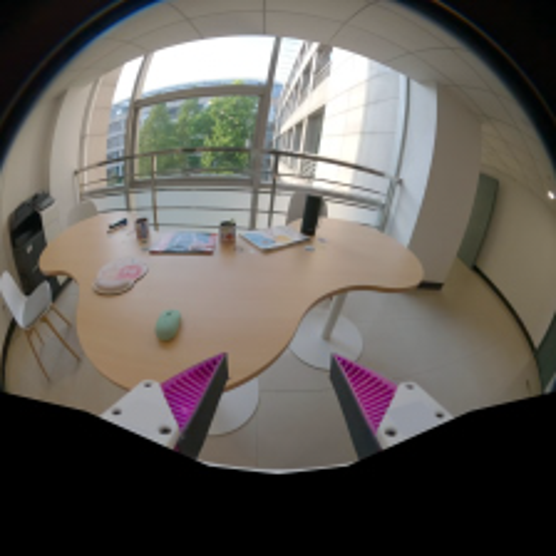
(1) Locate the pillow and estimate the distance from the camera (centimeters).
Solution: No pillow in this image.
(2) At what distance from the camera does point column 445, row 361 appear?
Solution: Around 134 centimetres.
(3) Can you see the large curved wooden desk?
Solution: Yes.
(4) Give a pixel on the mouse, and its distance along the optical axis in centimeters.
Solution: column 170, row 323, 47 centimetres
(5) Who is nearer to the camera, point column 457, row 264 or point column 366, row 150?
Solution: Point column 366, row 150.
